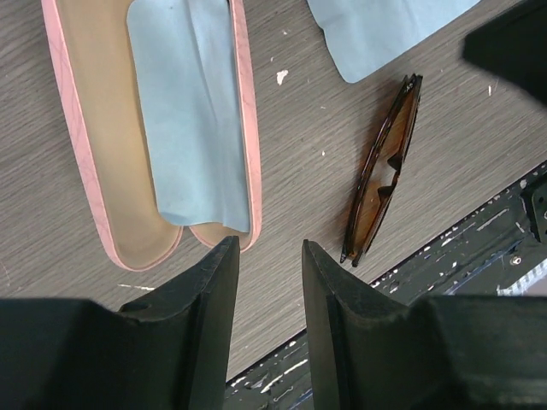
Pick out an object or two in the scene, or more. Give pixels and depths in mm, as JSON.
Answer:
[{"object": "pink case", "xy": [81, 171], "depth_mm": 164}, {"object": "light blue cloth", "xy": [197, 112], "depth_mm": 204}]

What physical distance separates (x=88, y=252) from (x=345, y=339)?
211 mm

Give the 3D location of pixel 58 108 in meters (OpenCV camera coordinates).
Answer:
(-0.126, -0.058, 0.194)

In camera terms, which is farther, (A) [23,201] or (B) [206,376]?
(A) [23,201]

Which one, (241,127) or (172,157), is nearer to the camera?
(241,127)

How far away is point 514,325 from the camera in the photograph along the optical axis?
0.109 feet

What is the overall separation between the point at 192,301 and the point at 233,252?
53 mm

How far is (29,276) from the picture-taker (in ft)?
0.705

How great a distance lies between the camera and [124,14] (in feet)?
0.602

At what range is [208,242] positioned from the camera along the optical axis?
0.223m

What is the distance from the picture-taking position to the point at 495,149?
0.299 meters

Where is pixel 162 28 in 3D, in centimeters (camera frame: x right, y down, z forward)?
(-6.0, -9.7, 18.1)

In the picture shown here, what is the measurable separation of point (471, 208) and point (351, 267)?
13.0 centimetres

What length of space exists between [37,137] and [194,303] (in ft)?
0.596

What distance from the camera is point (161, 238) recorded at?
0.733 ft

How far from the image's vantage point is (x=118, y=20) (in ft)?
0.602

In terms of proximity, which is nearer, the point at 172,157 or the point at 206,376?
the point at 206,376

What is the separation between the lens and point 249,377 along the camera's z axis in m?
0.288
